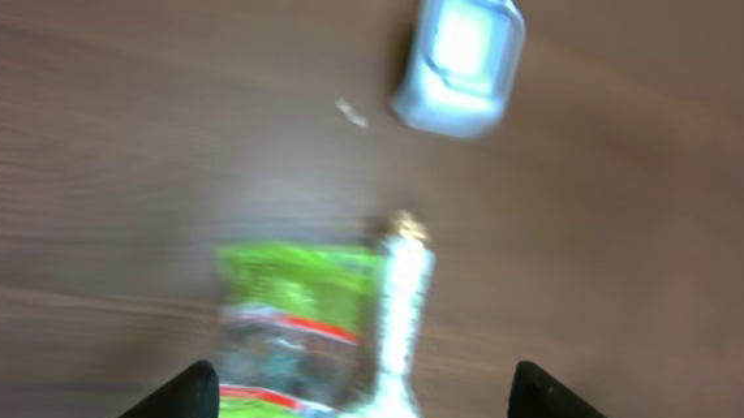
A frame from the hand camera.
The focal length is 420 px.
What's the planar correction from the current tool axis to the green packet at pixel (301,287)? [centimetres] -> 4.9 centimetres to the left, 13.5 centimetres down.
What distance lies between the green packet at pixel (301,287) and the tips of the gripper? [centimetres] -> 28.7 centimetres.
